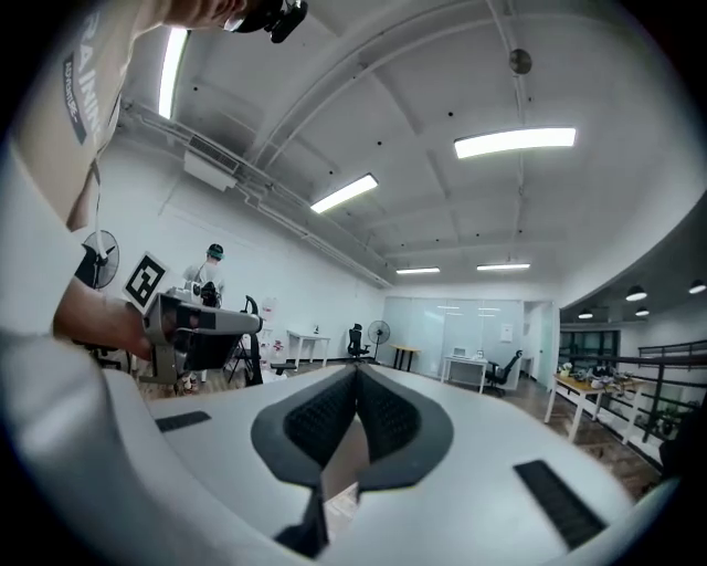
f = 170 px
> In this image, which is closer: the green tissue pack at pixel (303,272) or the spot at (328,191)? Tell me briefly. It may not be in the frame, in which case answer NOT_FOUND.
NOT_FOUND
> How far does the spot at (420,262) lie from the point of view of this shot, in meters? No need to be exact. Tell me briefly.
5.3m from the camera.
> Does this frame include the fan? Write 1 for yes and 0 for no.
1
> please estimate depth for the spot at (340,203)
In meters, please. No need to be exact. Tell me briefly.
About 3.6m from the camera.
